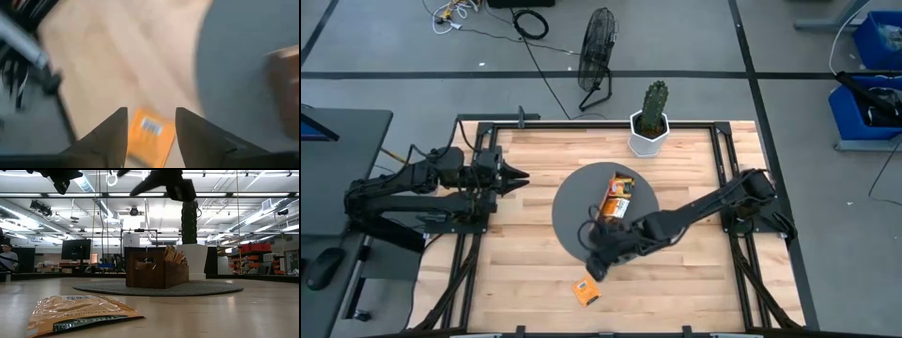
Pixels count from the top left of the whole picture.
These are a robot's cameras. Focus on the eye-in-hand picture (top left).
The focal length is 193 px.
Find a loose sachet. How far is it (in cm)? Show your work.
Pixel: (151, 138)
Edges: (139, 164), (158, 114)
Size in the image = √((158 − 139)² + (164 − 114)²) = 53 px
Actual size ≈ 7.4 cm
Distance = focal length × actual size ÷ size in the image = 193 × 7.4 ÷ 53 = 26.9 cm
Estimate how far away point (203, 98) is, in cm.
23.8
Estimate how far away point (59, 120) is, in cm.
36.4
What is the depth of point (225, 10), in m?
0.243
